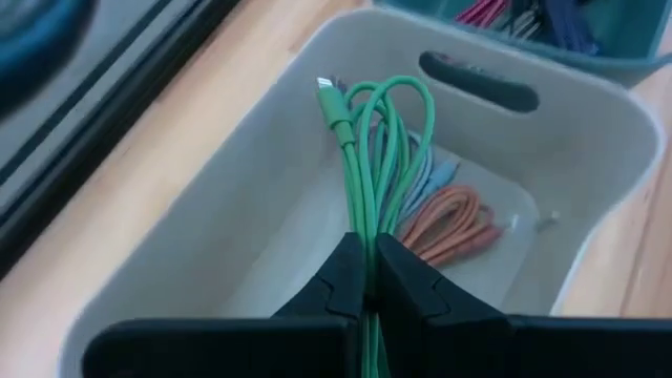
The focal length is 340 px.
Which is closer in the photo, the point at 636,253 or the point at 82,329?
the point at 82,329

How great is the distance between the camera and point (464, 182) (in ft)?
0.660

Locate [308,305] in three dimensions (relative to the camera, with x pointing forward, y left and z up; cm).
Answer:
(6.3, 0.6, -2.1)

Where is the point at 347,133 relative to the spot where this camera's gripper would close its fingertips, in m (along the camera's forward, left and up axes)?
(0.011, 0.007, 0.040)

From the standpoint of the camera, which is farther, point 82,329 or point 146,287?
point 146,287

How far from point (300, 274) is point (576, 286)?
0.479 ft

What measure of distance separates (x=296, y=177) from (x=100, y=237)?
145 mm

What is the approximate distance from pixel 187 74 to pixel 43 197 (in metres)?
0.138

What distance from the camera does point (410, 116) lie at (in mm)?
203

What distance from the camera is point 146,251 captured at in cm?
14.8

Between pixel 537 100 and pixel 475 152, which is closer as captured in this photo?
pixel 537 100

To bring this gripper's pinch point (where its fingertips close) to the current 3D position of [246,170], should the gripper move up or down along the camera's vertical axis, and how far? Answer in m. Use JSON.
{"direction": "up", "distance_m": 0.030}

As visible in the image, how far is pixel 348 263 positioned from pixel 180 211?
0.336 feet

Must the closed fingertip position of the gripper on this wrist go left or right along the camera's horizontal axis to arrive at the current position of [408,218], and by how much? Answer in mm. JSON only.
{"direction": "right", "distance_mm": 28}

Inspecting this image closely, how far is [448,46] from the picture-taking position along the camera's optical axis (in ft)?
0.489

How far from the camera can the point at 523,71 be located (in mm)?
137

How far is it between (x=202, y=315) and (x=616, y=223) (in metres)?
0.233

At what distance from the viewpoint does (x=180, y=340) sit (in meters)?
0.035

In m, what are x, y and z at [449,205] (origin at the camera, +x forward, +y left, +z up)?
(0.178, -0.059, -0.007)

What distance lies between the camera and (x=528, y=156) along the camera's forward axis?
17.1 centimetres

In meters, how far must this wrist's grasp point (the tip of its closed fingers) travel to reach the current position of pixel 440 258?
0.078

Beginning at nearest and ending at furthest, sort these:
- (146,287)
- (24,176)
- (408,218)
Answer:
(146,287) → (408,218) → (24,176)

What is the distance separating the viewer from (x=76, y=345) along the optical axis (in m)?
0.133

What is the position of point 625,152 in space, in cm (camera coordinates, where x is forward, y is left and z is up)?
(12.2, -10.5, 1.4)

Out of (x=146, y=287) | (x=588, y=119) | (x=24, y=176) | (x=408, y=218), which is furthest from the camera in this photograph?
(x=24, y=176)

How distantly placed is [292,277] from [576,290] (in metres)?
0.150

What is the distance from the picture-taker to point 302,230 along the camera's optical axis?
20.7cm
